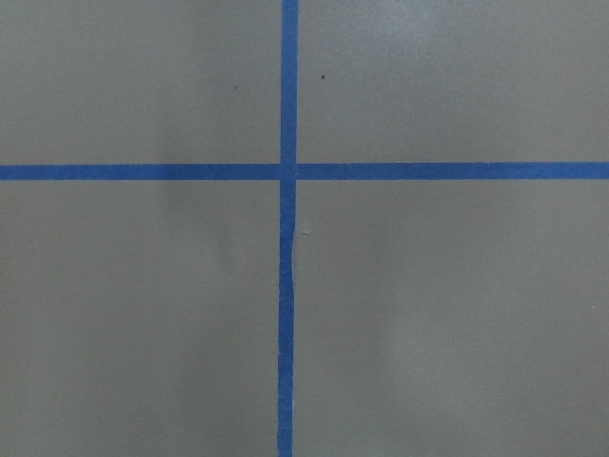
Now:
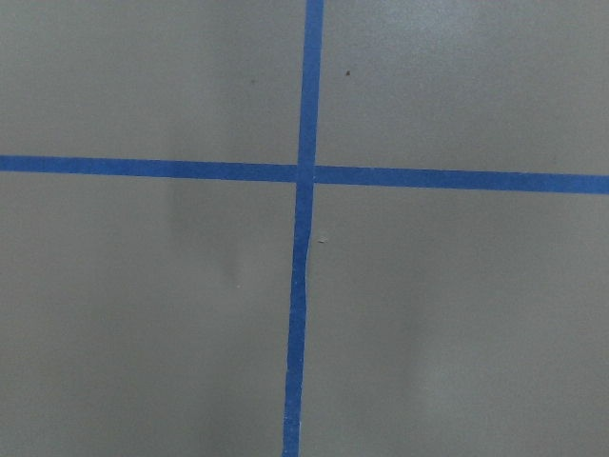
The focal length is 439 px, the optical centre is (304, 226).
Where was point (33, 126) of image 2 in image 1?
[31, 136]
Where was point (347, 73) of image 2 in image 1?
[322, 77]
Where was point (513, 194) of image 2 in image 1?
[478, 183]
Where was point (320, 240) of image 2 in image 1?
[304, 232]
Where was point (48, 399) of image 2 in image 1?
[56, 391]
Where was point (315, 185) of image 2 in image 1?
[297, 181]
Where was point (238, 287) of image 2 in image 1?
[230, 278]
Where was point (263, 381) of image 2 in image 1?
[257, 364]
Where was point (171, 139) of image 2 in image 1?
[162, 144]
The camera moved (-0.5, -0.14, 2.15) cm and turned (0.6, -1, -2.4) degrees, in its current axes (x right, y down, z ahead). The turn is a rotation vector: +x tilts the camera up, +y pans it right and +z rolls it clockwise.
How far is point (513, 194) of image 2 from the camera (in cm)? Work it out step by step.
In image 1: (478, 183)
Lens distortion: small
Corrected for the turn = (478, 183) rotated by (-0.6, 1, 2.4) degrees = (488, 195)
Disparity in x = 488 − 513 = -25 px
Pixels from centre = 488 − 304 = 184 px
Depth = (focal length × move right − pixels from centre × move ahead) / disparity = (439 × (-0.5) − 184 × 2.15) / (-25) = (-219.5 − 395.6) / (-25) = -615.1 / (-25) = 24.6 cm
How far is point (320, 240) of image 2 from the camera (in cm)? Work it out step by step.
In image 1: (304, 232)
Lens distortion: small
Corrected for the turn = (304, 232) rotated by (-0.6, 1, 2.4) degrees = (311, 237)
Disparity in x = 311 − 320 = -9 px, too small to triangulate
Depth ≈ 25.7 cm
